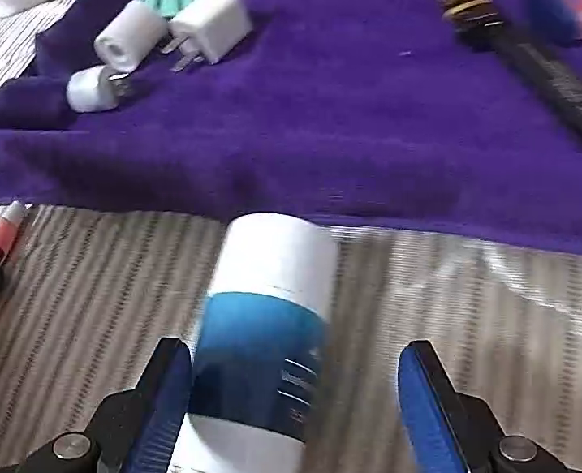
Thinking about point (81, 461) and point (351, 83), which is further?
point (351, 83)

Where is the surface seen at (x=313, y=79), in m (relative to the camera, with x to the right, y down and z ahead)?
(0.010, -0.070, 0.215)

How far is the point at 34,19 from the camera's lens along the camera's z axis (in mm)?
362

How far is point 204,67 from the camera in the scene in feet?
0.79

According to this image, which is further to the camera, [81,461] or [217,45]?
[217,45]

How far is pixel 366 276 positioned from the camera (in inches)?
6.45

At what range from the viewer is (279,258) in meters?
0.14

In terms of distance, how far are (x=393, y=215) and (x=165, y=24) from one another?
0.590 ft

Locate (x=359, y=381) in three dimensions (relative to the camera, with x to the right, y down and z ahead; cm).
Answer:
(2.1, 4.4, 14.6)

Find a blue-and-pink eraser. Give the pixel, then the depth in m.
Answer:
(566, 10), 0.181 m

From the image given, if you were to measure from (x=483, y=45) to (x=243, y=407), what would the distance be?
0.18 meters

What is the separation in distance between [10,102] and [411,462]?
0.24 meters

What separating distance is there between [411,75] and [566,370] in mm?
136

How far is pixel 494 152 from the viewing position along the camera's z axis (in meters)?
0.13

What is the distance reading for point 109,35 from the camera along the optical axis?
239mm

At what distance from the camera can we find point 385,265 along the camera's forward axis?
16.4cm

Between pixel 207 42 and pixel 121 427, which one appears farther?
pixel 207 42

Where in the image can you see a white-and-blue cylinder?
(265, 322)

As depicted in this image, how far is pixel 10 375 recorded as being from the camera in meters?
0.18
